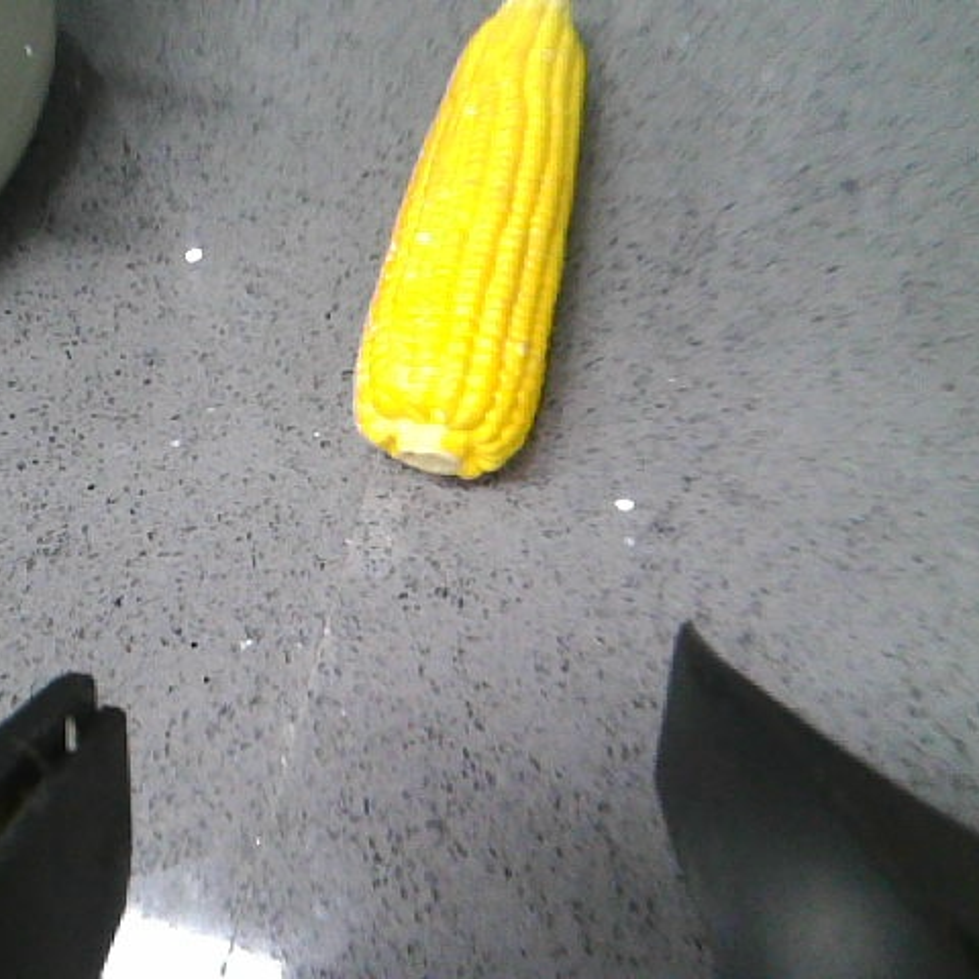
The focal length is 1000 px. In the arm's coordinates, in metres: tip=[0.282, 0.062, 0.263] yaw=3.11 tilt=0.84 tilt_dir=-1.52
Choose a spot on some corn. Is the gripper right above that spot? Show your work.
Corn: pixel (459, 321)
Going straight down, the gripper lands at: (454, 874)
Gap right in the picture ≈ 0.011 m
Gap up in the picture ≈ 0.129 m
Picture right, in the arm's axes = (cos(yaw), sin(yaw)) = (cos(3.11), sin(3.11)) = (-1.000, 0.032)
Picture up, in the arm's axes = (-sin(yaw), cos(yaw)) = (-0.032, -1.000)
Move = gap right × picture right + gap up × picture up = 0.011 × (-1.000, 0.032) + 0.129 × (-0.032, -1.000) = (-0.015, -0.129) m
Goal = tip + move = (0.282, 0.062) + (-0.015, -0.129) = (0.267, -0.067) m
Length of the move = √((-0.015)² + (-0.129)²) = 0.130 m
Lined up (within 0.02 m)? 0.130 ≥ 0.02, so no
